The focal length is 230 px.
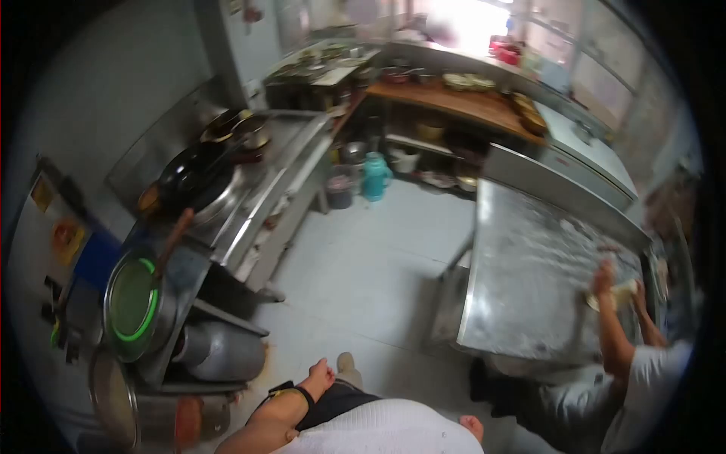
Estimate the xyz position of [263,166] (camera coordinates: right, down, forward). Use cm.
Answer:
(-40.2, -28.8, 93.2)

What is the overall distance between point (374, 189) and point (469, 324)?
126.7 centimetres

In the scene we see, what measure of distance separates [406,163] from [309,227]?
0.844 m

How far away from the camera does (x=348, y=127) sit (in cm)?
180.1

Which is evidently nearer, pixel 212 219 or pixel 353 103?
pixel 212 219

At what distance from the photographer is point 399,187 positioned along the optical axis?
175.1 centimetres

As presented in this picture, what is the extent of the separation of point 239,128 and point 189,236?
569mm

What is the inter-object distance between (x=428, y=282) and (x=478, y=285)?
73.6 centimetres

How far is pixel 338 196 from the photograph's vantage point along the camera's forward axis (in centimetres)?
159.9

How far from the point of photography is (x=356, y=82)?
1.617 meters

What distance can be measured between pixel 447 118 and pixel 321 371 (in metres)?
1.576

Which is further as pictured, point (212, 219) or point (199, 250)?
point (212, 219)

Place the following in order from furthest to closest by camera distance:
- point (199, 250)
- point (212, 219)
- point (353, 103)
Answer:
point (353, 103), point (212, 219), point (199, 250)

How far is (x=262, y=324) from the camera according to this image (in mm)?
1258

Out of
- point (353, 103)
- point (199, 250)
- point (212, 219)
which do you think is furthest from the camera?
point (353, 103)

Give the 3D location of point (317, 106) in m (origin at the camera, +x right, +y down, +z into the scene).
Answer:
(-0.216, -0.722, 1.180)

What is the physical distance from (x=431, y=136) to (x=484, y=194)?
0.969 metres

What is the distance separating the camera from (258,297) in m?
1.268

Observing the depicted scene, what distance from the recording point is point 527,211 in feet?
2.190

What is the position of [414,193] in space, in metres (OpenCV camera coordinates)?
(0.459, -0.303, 1.762)

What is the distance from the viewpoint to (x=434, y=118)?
4.641 feet

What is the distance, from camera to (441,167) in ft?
5.337
